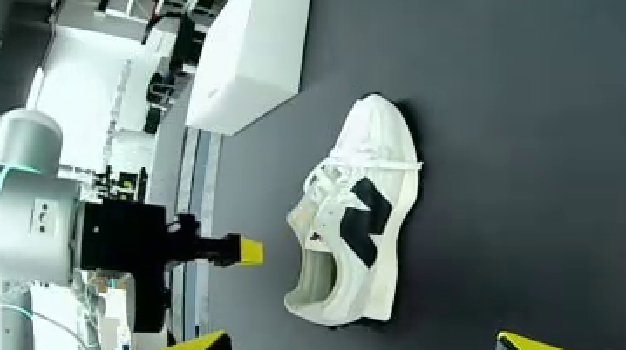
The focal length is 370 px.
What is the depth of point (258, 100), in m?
0.73
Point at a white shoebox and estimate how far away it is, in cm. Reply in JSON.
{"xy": [248, 72], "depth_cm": 62.2}
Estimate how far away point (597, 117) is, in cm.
27.6
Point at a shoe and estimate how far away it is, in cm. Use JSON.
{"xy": [353, 208], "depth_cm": 40.7}
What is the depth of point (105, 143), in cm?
323.8
